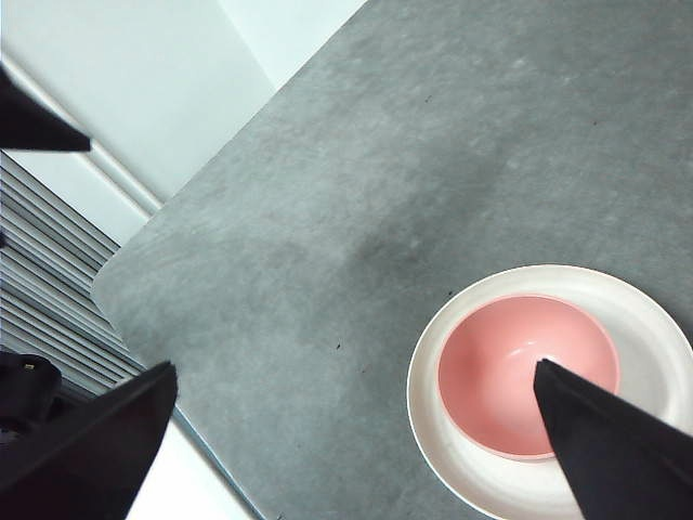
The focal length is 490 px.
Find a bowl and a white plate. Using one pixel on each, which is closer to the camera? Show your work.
Bowl: at (494, 347), depth: about 39.5 cm
White plate: at (511, 490), depth: about 34.1 cm
Comparison: 34.1 < 39.5
Closer to the camera: white plate
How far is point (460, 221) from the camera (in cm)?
51.2
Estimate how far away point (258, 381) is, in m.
0.504
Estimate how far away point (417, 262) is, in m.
0.504
